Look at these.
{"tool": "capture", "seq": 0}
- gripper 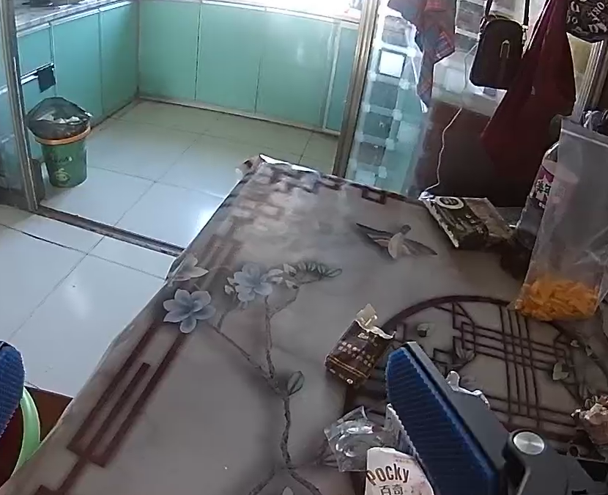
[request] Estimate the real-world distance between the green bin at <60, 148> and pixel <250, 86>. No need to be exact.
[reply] I get 1.30 metres.
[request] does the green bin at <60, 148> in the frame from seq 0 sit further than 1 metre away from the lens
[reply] Yes
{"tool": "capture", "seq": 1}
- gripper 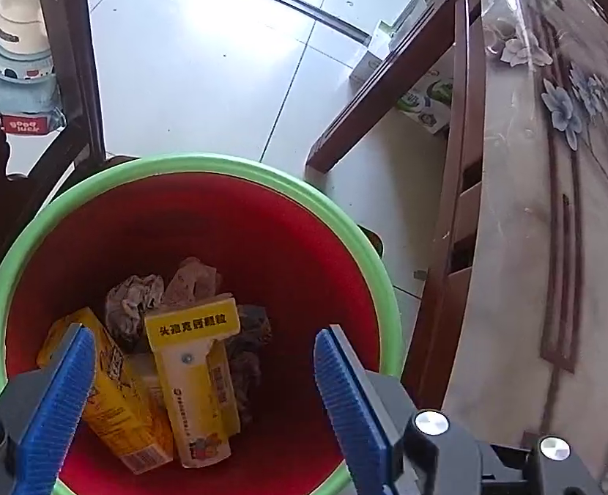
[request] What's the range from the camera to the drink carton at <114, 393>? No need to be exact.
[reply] Approximately 0.28 metres.
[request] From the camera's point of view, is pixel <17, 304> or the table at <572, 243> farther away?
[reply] The table at <572, 243> is more distant.
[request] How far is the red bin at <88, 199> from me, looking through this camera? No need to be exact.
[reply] It's 0.24 metres away.
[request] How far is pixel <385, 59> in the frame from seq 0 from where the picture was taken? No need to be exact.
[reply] Somewhere near 1.13 metres.
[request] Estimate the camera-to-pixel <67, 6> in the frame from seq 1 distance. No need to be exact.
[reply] Maybe 0.28 metres.
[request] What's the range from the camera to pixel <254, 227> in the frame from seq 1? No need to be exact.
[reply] 0.33 metres from the camera.
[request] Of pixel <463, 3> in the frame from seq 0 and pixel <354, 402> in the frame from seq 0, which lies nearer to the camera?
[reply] Pixel <354, 402> in the frame from seq 0 is in front.
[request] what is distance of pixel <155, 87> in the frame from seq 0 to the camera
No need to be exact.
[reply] Depth: 2.75 metres.
